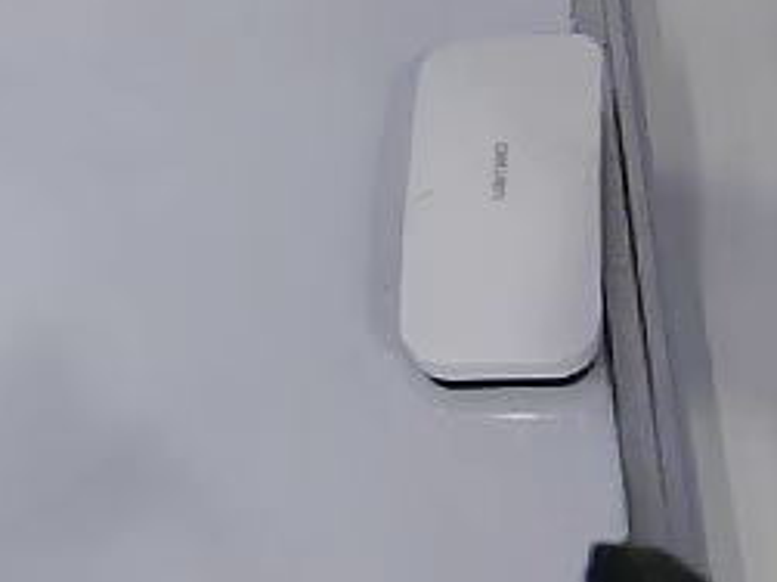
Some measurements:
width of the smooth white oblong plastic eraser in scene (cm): 6
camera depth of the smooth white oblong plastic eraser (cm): 48
